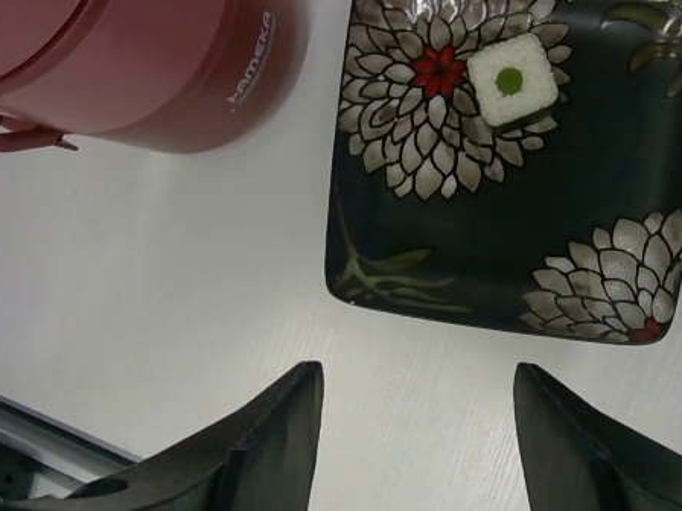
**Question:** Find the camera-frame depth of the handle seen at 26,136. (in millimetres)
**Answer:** I'd say 264 millimetres.

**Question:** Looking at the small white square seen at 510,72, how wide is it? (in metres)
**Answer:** Somewhere near 0.039 metres.

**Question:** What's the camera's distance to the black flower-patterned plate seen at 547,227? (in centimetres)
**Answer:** Around 32.9 centimetres.

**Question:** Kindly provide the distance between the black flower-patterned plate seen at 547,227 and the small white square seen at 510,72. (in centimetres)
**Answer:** roughly 8.4 centimetres

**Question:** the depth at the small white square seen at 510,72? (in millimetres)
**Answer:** 304 millimetres.

